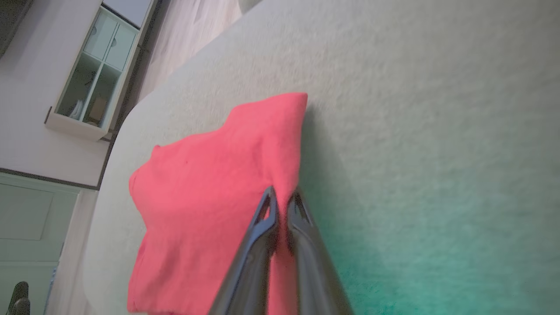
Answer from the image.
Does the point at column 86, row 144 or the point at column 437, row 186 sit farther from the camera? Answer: The point at column 86, row 144
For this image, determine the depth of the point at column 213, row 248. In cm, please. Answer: Roughly 13.7 centimeters
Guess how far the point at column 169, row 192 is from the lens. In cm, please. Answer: Roughly 17.5 centimeters
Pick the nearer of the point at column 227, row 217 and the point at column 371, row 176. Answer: The point at column 371, row 176
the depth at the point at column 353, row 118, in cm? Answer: Roughly 11.7 centimeters
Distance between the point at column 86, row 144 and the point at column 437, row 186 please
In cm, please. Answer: Roughly 248.0 centimeters
